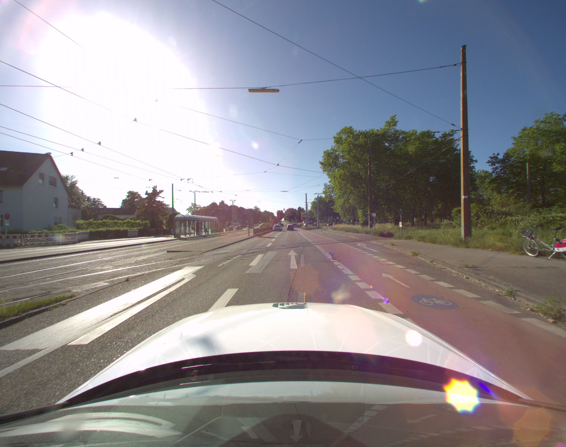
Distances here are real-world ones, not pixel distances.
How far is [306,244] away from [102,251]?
13.0m

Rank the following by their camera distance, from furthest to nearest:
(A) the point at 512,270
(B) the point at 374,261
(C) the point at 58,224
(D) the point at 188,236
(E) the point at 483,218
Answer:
1. (C) the point at 58,224
2. (D) the point at 188,236
3. (E) the point at 483,218
4. (B) the point at 374,261
5. (A) the point at 512,270

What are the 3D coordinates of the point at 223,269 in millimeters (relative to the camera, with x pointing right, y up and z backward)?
(-2141, -1592, -7205)

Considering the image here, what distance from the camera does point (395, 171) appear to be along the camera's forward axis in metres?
28.7

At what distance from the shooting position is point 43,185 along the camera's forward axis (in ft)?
90.2

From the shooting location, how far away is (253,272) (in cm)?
670

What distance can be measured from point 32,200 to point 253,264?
114ft

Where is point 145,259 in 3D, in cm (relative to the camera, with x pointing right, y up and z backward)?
(-631, -166, -946)

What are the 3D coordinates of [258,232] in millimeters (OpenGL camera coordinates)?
(-4462, -1564, -33423)

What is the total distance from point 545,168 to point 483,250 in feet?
144

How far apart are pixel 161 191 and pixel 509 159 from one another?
220 ft

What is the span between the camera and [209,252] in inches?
455

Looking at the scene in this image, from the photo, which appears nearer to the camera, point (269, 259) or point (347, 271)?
point (347, 271)

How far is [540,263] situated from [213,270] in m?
10.00

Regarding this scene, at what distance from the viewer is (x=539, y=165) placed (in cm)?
3344

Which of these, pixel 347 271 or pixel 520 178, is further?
pixel 520 178

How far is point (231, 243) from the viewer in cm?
1697

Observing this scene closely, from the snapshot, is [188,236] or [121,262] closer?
[121,262]

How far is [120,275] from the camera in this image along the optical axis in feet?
21.7

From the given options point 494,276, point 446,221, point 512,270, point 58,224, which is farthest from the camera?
point 58,224

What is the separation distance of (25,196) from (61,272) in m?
29.0

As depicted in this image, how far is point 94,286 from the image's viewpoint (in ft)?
17.6

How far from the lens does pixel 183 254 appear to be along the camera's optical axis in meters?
10.5
